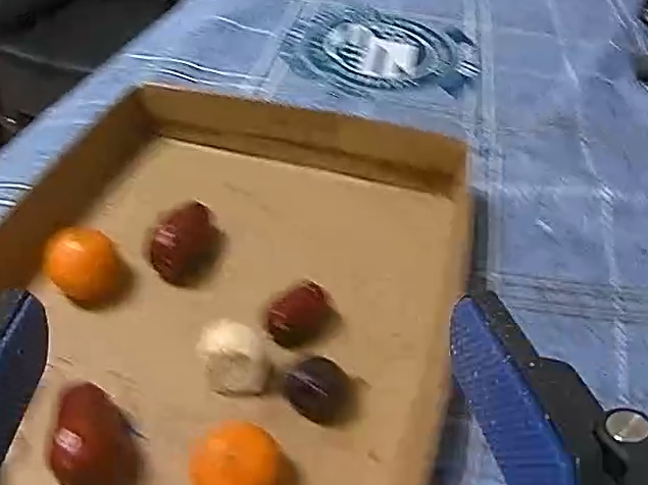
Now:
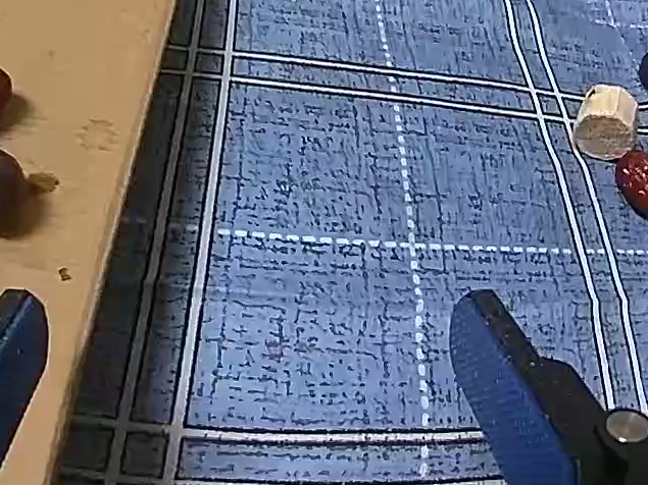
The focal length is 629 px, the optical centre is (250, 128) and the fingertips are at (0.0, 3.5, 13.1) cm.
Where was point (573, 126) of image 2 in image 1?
out of view
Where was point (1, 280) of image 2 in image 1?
[323, 460]
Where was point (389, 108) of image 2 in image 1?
[615, 326]
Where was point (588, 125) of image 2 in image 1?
out of view
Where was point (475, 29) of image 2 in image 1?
out of view
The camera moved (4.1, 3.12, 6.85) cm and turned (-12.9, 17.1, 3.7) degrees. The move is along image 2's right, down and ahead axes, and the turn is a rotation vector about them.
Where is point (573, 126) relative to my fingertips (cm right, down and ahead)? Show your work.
In image 1: out of view, so can't triangulate
Depth by eye ≈ 25.0 cm
Right of the camera ≈ 14.2 cm
Down from the camera ≈ -0.1 cm
Offset = (right, down, depth) - fingertips = (14.2, -0.1, 25.0) - (0.0, 3.5, 13.1) = (14.2, -3.6, 11.9) cm
Between the fingers? no
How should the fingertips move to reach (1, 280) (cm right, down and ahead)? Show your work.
In image 1: (323, 460)
Lens distortion: too large to triangulate
Depth by eye ≈ 17.5 cm
Right of the camera ≈ -7.5 cm
Down from the camera ≈ 4.6 cm
Offset = (right, down, depth) - fingertips = (-7.5, 4.6, 17.5) - (0.0, 3.5, 13.1) = (-7.5, 1.1, 4.4) cm
Between the fingers? no
